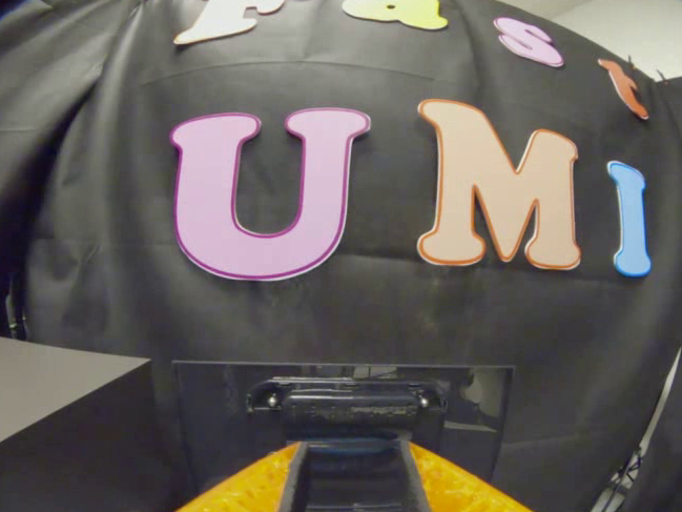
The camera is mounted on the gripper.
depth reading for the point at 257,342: 49.9 centimetres.
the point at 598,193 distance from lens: 54.3 centimetres.
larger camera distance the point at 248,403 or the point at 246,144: The point at 246,144.
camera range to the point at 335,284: 49.5 centimetres.
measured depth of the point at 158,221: 50.6 centimetres.
